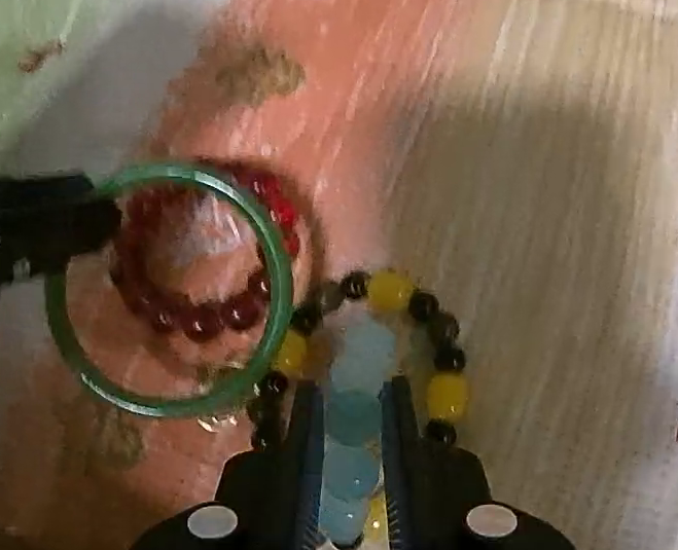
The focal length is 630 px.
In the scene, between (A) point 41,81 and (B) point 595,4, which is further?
(A) point 41,81

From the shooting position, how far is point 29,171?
259 millimetres

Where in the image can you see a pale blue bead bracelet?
[355,413]

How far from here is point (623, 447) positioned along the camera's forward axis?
16.8 cm

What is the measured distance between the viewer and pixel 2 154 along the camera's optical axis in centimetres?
26.7

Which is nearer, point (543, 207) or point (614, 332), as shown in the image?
point (614, 332)

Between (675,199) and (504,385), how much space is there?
0.088 metres

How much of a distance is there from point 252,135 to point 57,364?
0.375 ft

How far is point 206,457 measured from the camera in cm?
19.4

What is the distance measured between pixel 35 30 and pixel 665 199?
317mm

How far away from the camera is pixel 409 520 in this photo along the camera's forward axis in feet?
0.266

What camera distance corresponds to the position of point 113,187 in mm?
182

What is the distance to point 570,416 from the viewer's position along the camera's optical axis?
0.577 ft

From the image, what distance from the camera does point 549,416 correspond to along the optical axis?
0.581 feet

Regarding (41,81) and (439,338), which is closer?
(439,338)

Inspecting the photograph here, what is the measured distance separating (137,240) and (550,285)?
149mm

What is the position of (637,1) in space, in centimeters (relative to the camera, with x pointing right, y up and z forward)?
(12.5, 11.5, 22.7)

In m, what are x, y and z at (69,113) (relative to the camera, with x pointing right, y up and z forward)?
(-0.125, 0.074, 0.268)
